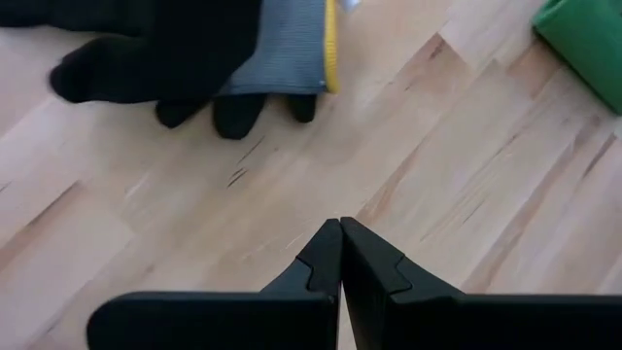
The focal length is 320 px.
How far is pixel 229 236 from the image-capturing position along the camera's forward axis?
186 mm

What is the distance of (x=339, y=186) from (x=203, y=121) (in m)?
0.092

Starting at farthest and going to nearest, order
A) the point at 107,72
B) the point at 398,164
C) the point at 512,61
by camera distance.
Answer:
the point at 512,61
the point at 398,164
the point at 107,72

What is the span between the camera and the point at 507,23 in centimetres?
23.1

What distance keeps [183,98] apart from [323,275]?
133 millimetres

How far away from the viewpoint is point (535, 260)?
0.222m

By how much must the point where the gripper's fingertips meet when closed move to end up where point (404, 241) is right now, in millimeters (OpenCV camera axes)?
(50, 22, 96)

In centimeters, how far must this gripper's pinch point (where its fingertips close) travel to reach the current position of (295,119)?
9.7

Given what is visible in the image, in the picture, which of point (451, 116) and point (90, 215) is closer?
point (90, 215)

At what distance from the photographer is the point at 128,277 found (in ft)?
0.572

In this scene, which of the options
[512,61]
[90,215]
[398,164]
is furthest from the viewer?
[512,61]

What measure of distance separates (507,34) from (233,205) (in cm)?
23.2

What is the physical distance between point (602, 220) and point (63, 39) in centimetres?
37.9

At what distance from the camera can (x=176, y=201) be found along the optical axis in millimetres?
181

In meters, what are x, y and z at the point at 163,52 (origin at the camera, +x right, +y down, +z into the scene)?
(-0.070, -0.059, 0.146)

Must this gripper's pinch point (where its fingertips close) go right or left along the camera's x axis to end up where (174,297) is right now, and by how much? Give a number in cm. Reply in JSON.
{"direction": "left", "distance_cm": 2.6}

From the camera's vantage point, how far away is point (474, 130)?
22.0cm

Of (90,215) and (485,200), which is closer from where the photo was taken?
(90,215)

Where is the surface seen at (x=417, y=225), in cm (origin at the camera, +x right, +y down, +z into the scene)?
(6.9, 3.1, 20.8)

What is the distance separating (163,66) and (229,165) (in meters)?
0.064

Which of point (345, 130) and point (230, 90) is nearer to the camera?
point (230, 90)

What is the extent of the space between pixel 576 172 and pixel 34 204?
355 millimetres

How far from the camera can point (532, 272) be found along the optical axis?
221 millimetres

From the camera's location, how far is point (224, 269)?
18.4 cm

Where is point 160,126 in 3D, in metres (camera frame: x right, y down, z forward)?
(-0.089, -0.030, 0.182)

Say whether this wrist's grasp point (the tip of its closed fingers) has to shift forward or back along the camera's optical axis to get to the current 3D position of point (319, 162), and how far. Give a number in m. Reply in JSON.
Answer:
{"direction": "forward", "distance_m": 0.089}

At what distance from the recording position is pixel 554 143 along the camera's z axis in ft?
0.760
